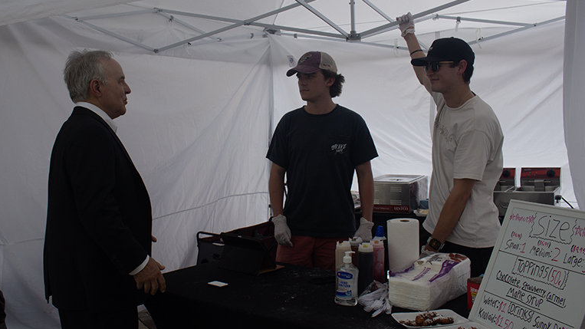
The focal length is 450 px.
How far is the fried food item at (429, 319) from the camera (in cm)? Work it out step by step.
Edges: (397, 321), (452, 317)
Actual size ≈ 16.5 cm
Size in the image = √((452 − 397)² + (321 − 317)²) = 55 px
Depth = focal length × actual size / size in the image = 450 × 16.5 / 55 = 135.0 cm
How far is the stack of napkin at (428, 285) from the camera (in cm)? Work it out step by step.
Edges: (388, 298), (469, 266)
Actual size ≈ 29.1 cm
Size in the image = √((469 − 388)² + (298 − 266)²) = 87 px
Depth = focal length × actual size / size in the image = 450 × 29.1 / 87 = 150.5 cm
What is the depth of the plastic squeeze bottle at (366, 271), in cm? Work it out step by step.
Edges: (364, 242), (363, 291)
Actual size ≈ 17.8 cm
Size in the image = √((364 − 363)² + (291 − 242)²) = 49 px
Depth = focal length × actual size / size in the image = 450 × 17.8 / 49 = 163.5 cm
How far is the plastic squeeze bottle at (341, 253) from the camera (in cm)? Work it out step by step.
Edges: (337, 242), (337, 268)
Actual size ≈ 9.8 cm
Size in the image = 268 − 242 = 26 px
Depth = focal length × actual size / size in the image = 450 × 9.8 / 26 = 169.6 cm
